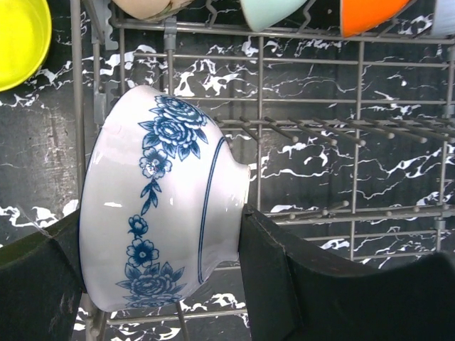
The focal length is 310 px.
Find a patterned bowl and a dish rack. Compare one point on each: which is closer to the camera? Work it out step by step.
Patterned bowl: pixel (166, 181), depth ≈ 11.7 cm
Dish rack: pixel (359, 127), depth ≈ 35.9 cm
Comparison: 11.7 < 35.9
Answer: patterned bowl
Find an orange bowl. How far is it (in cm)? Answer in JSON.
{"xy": [363, 13], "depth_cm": 24.3}
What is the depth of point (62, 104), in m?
0.310
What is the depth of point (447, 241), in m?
0.399
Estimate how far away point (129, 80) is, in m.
0.316
